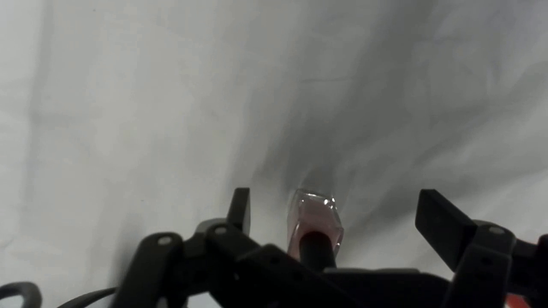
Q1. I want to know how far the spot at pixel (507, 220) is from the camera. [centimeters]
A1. 20.7

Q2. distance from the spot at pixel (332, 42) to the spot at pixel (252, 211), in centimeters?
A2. 12.0

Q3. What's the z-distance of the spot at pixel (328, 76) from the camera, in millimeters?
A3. 189

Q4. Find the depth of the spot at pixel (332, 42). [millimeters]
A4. 184

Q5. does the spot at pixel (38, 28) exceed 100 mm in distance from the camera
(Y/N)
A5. Y.

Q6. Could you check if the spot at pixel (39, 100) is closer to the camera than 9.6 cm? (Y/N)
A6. N.

